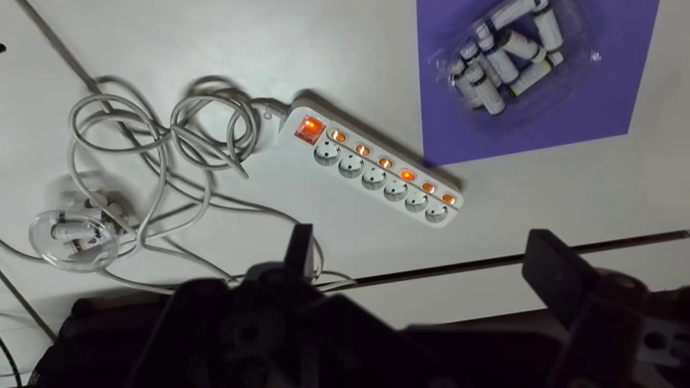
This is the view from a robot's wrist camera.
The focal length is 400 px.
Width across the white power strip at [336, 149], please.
8.2 centimetres
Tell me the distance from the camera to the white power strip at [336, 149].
58.5 centimetres
